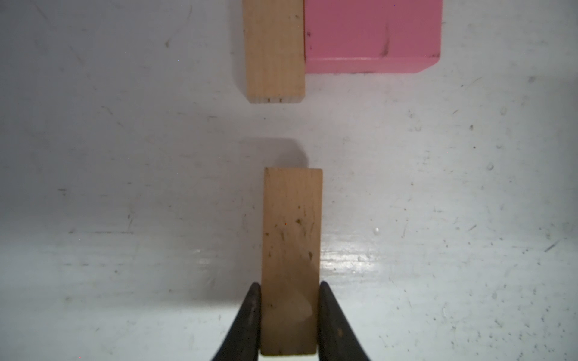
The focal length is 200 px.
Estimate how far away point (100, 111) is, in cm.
9.1
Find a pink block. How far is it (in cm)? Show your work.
Location: (362, 35)
Opposite edges: (305, 36), (440, 36)
Apparent size = 440 - 305 = 135 px
True size ≈ 5.9 cm
Depth = focal length · true size / apparent size = 200 · 5.9 / 135 = 8.7 cm
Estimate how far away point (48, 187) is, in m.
0.093
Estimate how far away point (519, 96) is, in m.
0.109
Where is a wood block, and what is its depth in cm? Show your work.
Location: (293, 186)
Opposite edges: (262, 261), (319, 262)
Apparent size = √((319 - 262)² + (262 - 261)²) = 57 px
True size ≈ 2.4 cm
Depth = focal length · true size / apparent size = 200 · 2.4 / 57 = 8.4 cm
